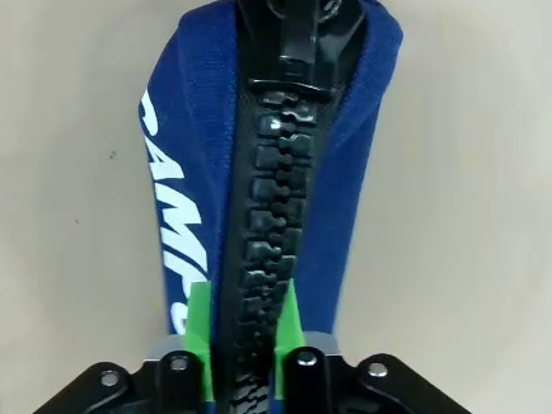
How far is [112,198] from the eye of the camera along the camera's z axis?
208mm

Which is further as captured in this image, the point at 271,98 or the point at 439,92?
the point at 439,92

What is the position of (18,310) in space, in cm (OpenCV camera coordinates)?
(-14.4, 6.1, 22.9)

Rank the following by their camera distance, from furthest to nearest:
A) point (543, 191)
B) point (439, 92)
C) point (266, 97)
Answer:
point (543, 191) → point (439, 92) → point (266, 97)

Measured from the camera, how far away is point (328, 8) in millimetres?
101

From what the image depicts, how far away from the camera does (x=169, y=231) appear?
0.18 m

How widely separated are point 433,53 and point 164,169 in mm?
129

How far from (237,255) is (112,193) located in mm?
122

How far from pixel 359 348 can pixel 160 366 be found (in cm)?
17.7

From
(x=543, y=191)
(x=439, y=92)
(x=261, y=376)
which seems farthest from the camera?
(x=543, y=191)

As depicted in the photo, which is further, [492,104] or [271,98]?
[492,104]

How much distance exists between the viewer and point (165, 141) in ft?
0.48

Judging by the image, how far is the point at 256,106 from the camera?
98 mm

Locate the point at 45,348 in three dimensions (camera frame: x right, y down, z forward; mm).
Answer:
(-135, 86, 241)

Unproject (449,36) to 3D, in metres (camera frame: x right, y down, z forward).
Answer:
(0.081, -0.077, 0.191)

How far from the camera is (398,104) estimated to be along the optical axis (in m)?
0.20

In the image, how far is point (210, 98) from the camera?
104mm

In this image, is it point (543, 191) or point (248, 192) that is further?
point (543, 191)

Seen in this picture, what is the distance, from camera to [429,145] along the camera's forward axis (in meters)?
0.21

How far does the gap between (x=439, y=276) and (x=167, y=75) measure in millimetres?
185

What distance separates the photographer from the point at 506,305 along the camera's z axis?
257 millimetres

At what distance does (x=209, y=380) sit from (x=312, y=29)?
0.279ft

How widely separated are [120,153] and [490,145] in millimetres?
179
